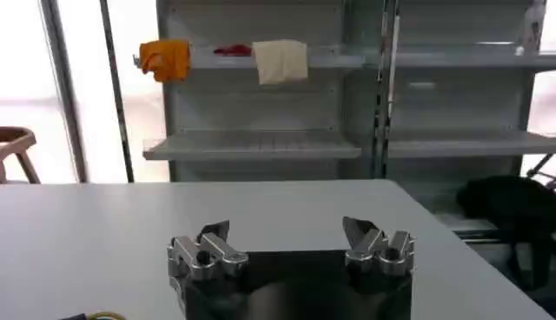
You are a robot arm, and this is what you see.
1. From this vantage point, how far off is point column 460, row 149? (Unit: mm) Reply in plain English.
Point column 460, row 149 lies at roughly 1219 millimeters from the camera.
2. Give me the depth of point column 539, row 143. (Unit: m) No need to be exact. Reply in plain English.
The range from the camera to point column 539, row 143 is 1.28 meters.
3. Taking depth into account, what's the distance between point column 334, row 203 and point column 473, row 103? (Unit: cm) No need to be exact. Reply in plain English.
The Euclidean distance from point column 334, row 203 to point column 473, row 103 measures 141 centimeters.
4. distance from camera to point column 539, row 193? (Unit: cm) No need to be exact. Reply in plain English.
The camera is separated from point column 539, row 193 by 120 centimeters.
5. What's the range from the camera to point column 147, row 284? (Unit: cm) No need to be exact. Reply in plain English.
The depth of point column 147, row 284 is 33 centimeters.
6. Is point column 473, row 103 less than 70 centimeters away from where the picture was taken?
No.
